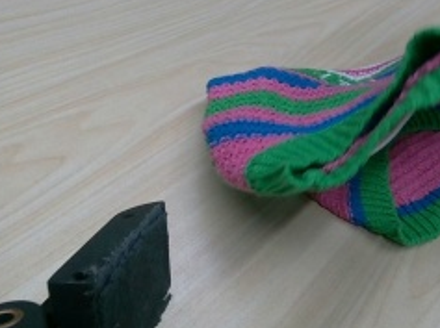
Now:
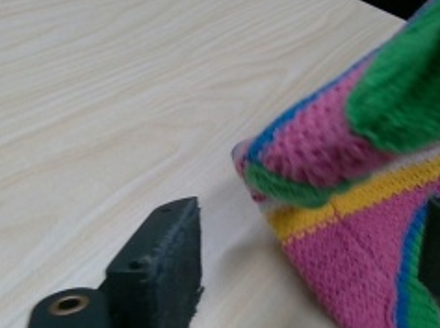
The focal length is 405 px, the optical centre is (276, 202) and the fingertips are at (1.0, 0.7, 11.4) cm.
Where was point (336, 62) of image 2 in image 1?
[372, 19]
